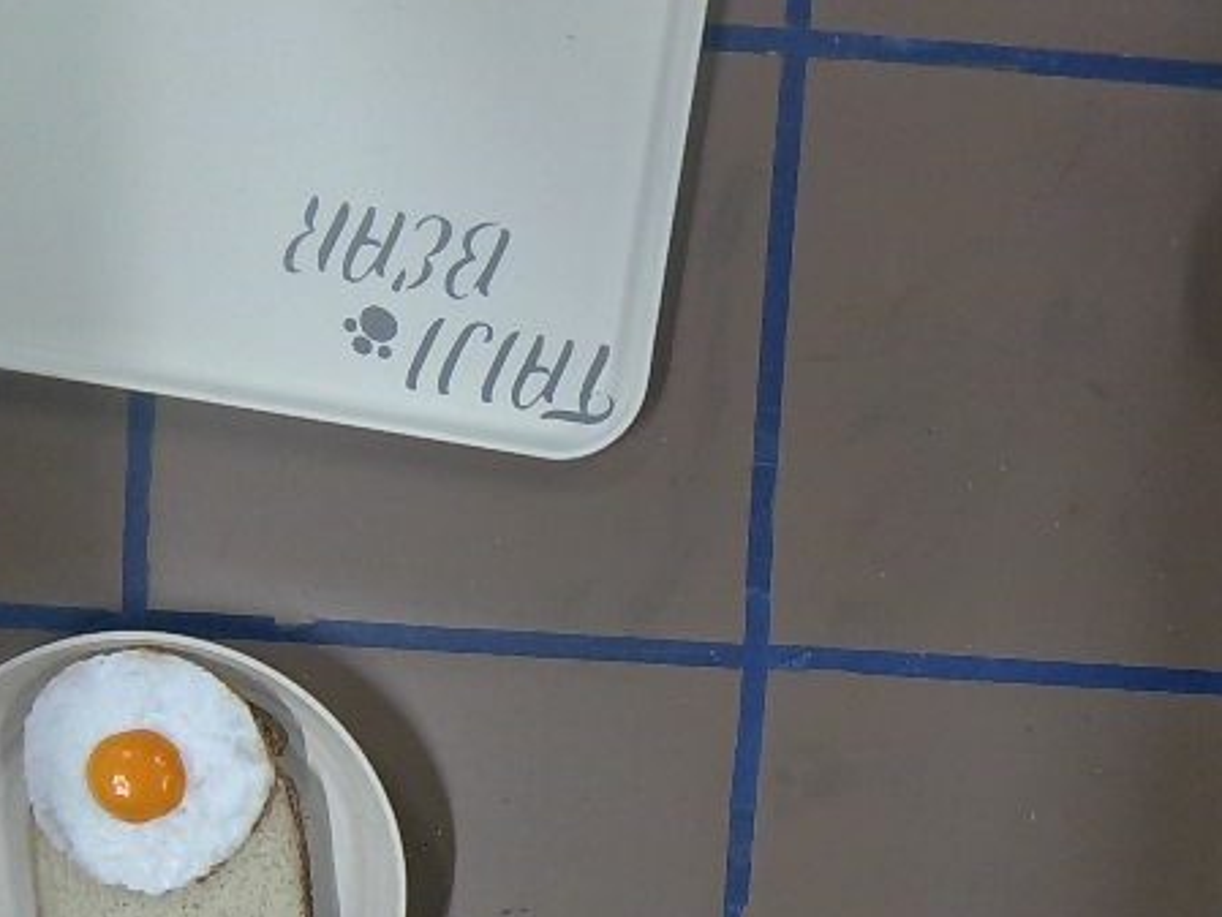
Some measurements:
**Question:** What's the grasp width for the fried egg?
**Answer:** about 9.4 cm

